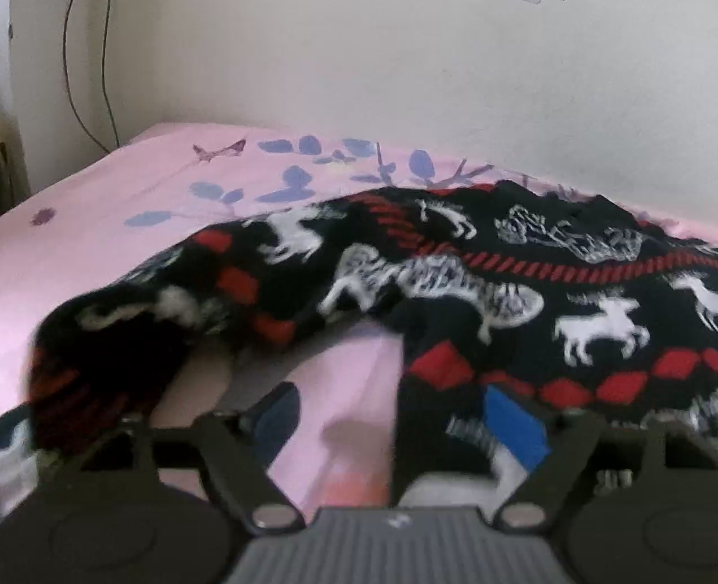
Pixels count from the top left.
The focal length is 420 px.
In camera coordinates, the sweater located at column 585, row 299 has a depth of twenty-four centimetres.
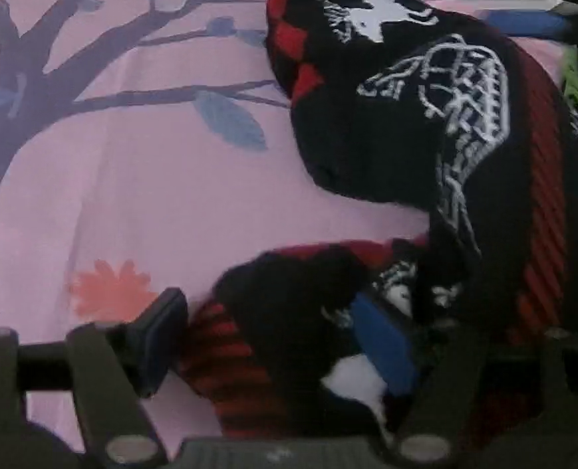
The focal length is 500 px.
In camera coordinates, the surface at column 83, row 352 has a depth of nine centimetres.
